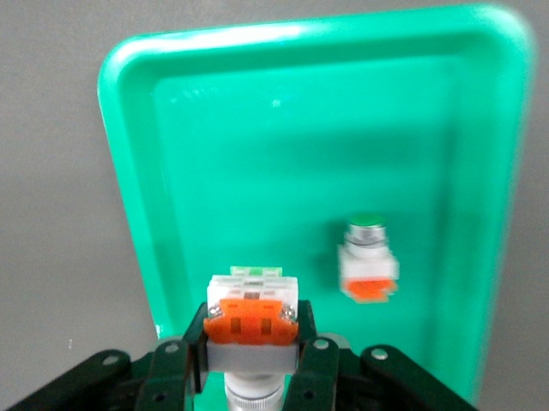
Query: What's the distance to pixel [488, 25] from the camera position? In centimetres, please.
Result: 18.6cm or so.
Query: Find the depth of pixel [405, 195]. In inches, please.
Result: Roughly 9.9in.
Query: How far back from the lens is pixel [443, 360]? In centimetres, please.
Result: Close to 29.0cm.
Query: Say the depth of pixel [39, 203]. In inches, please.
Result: About 10.6in from the camera.
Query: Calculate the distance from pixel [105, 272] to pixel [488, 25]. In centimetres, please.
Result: Somewhere around 32.9cm.
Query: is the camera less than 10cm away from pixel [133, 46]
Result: No
